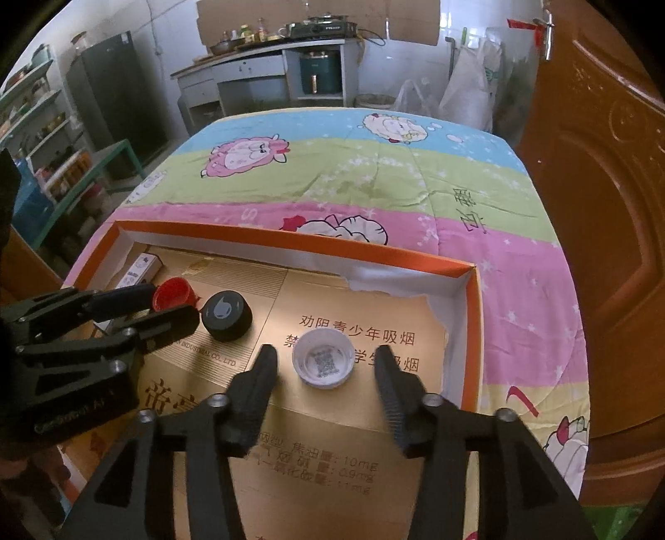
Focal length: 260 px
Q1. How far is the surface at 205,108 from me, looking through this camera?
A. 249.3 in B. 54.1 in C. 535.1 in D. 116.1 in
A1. B.

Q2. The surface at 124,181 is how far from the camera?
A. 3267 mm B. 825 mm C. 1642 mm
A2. C.

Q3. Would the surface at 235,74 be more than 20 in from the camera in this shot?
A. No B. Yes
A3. B.

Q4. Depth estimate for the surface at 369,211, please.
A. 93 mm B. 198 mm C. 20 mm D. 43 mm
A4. B.

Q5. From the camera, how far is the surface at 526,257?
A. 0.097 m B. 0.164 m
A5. B.

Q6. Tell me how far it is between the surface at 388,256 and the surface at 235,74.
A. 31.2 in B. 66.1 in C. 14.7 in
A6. B.

